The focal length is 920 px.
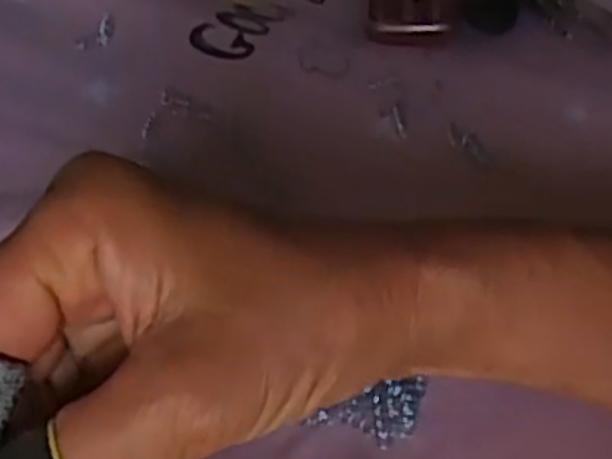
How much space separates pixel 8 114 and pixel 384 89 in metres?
0.179

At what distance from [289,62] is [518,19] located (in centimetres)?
13.8

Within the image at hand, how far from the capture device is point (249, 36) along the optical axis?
49.7 cm

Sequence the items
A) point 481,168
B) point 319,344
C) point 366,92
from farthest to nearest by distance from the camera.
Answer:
point 366,92
point 481,168
point 319,344

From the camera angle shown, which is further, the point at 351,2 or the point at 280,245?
the point at 351,2

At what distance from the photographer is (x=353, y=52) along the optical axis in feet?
1.611

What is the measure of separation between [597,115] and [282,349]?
0.288 m

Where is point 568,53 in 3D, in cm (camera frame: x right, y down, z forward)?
(14.4, -9.6, 49.9)

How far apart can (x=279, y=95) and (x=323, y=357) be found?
0.861ft

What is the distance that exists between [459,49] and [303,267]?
312 millimetres

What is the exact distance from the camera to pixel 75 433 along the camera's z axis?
207 millimetres

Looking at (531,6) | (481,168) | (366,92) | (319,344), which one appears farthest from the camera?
(531,6)

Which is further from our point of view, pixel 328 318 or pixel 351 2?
pixel 351 2

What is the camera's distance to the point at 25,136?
44.4cm

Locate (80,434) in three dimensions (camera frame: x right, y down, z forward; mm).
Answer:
(-49, 45, 207)

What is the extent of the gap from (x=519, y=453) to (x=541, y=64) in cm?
26.3

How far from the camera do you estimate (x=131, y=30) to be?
506 mm

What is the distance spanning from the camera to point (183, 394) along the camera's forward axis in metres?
0.203

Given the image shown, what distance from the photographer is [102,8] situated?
51.7cm

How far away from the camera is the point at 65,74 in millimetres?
482

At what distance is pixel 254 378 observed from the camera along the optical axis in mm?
209

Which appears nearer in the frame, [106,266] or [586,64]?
[106,266]

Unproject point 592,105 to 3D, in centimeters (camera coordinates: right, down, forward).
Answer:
(14.3, -6.2, 45.1)
